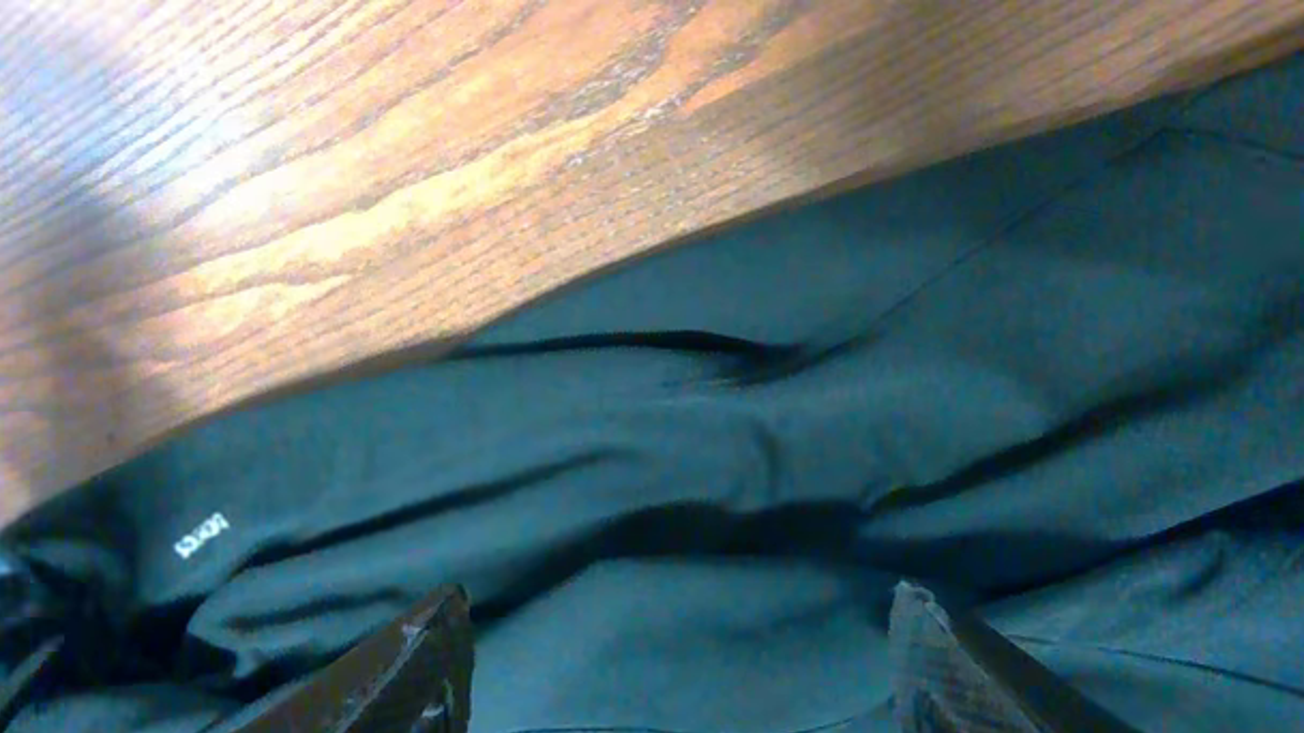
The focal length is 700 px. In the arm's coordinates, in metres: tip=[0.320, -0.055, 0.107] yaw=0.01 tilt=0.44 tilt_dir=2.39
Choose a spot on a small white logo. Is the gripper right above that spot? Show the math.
Small white logo: pixel (217, 524)
Going straight down, the gripper lands at: (808, 453)
Error right in the picture: about -0.246 m
Error up in the picture: about -0.051 m
Picture right, in the arm's axes = (cos(yaw), sin(yaw)) = (cos(0.01), sin(0.01)) = (1.000, 0.010)
Picture up, in the arm's axes = (-sin(yaw), cos(yaw)) = (-0.010, 1.000)
Move = error right * picture right + error up * picture up = -0.246 * (1.000, 0.010) + (-0.051) * (-0.010, 1.000) = (-0.245, -0.053) m
New position = tip + move = (0.320, -0.055) + (-0.245, -0.053) = (0.075, -0.108) m
Length of the move = sqrt((-0.245)^2 + (-0.053)^2) = 0.251 m
Lined up (within 0.02 m)? 0.251 >= 0.02, so no
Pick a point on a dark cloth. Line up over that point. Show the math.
Dark cloth: pixel (989, 382)
Going straight down, the gripper lands at: (808, 453)
Error right in the picture: about 0.048 m
Error up in the picture: about 0.024 m
Picture right, in the arm's axes = (cos(yaw), sin(yaw)) = (cos(0.01), sin(0.01)) = (1.000, 0.010)
Picture up, in the arm's axes = (-sin(yaw), cos(yaw)) = (-0.010, 1.000)
Move = error right * picture right + error up * picture up = 0.048 * (1.000, 0.010) + 0.024 * (-0.010, 1.000) = (0.048, 0.024) m
New position = tip + move = (0.320, -0.055) + (0.048, 0.024) = (0.368, -0.031) m
Length of the move = sqrt(0.048^2 + 0.024^2) = 0.054 m
Lined up before the move (within 0.02 m)? 0.054 >= 0.02, so no
